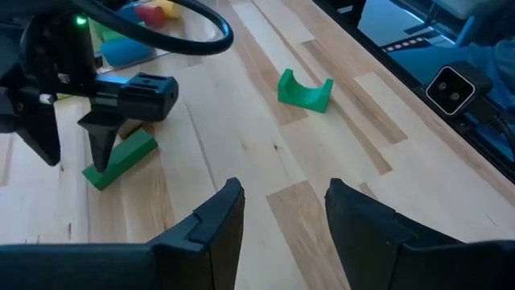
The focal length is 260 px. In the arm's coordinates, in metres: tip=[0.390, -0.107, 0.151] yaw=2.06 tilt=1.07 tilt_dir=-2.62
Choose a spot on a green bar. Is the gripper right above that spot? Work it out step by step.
Green bar: at (119, 159)
Going straight down, the gripper lands at: (283, 280)
Gap right in the image ≈ -0.161 m
Gap up in the image ≈ 0.108 m
Image right, in the arm's axes = (cos(yaw), sin(yaw)) = (cos(2.06), sin(2.06)) = (-0.470, 0.883)
Image up, in the arm's axes = (-sin(yaw), cos(yaw)) = (-0.883, -0.470)
Move = gap right * image right + gap up * image up = -0.161 * (-0.470, 0.883) + 0.108 * (-0.883, -0.470) = (-0.020, -0.193) m
Goal = tip + move = (0.390, -0.107) + (-0.020, -0.193) = (0.370, -0.300) m
Length of the move = sqrt((-0.020)^2 + (-0.193)^2) = 0.194 m
Lined up (within 0.02 m)? 0.194 >= 0.02, so no
